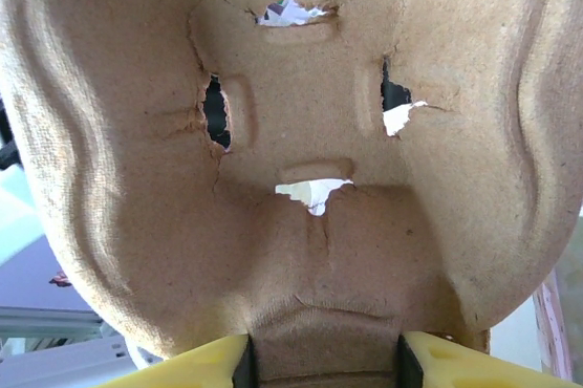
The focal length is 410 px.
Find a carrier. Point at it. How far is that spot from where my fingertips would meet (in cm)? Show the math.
Where the fingertips would meet: pixel (327, 352), depth ≈ 9.3 cm
Carrier: pixel (295, 117), depth ≈ 10.5 cm
Forward = object depth − fingertip depth = 10.5 − 9.3 = 1.2 cm
Right of the fingertips ≈ -0.8 cm
Down from the fingertips ≈ -5.6 cm
Distance = √(forward² + right² + down²) = √(1.2² + (-0.8)² + (-5.6)²) = 5.8 cm
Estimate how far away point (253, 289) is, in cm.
9.0
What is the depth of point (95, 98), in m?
0.074
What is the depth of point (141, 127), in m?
0.082
